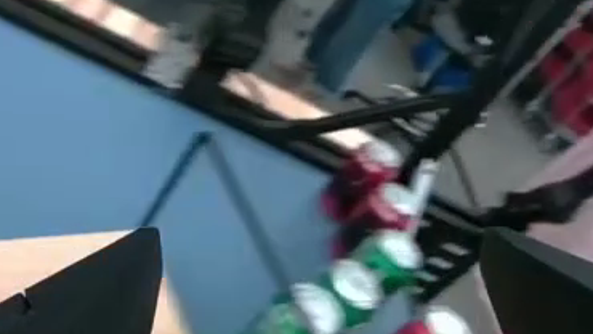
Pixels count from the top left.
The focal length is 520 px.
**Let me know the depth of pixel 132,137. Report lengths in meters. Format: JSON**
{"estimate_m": 0.679}

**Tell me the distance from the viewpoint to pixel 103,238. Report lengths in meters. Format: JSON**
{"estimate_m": 0.486}

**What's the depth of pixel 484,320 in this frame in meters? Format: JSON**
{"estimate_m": 2.433}

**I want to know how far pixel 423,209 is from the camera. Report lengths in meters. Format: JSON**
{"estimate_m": 0.910}

